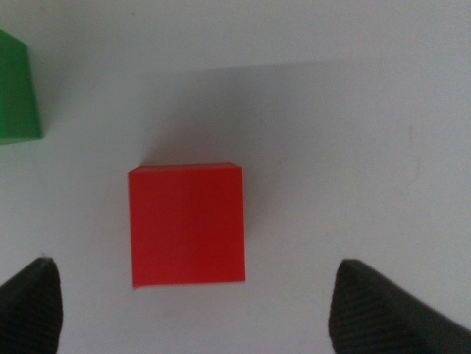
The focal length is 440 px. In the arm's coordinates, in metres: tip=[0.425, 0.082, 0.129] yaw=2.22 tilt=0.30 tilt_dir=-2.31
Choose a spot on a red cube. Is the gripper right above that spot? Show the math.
Red cube: at (186, 222)
Where the gripper would land: (196, 242)
Error right in the picture ≈ -0.004 m
Error up in the picture ≈ 0.008 m
Picture right, in the arm's axes = (cos(yaw), sin(yaw)) = (cos(2.22), sin(2.22)) = (-0.605, 0.797)
Picture up, in the arm's axes = (-sin(yaw), cos(yaw)) = (-0.797, -0.605)
Move = error right · picture right + error up · picture up = -0.004 · (-0.605, 0.797) + 0.008 · (-0.797, -0.605) = (-0.004, -0.008) m
Goal = tip + move = (0.425, 0.082) + (-0.004, -0.008) = (0.421, 0.074) m
Distance to move = √((-0.004)² + (-0.008)²) = 0.009 m
Lined up (within 0.02 m)? 0.009 < 0.02, so yes
